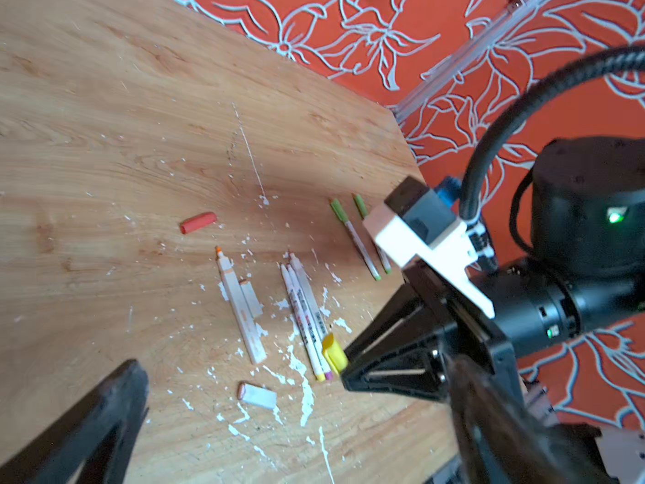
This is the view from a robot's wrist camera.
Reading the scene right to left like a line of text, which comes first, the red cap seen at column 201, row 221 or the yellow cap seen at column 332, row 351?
the yellow cap
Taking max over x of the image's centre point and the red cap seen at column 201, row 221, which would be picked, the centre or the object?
the centre
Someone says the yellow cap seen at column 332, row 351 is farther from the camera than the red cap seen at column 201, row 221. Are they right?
no
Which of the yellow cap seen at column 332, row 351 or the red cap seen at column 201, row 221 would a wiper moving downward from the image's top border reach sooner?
the red cap
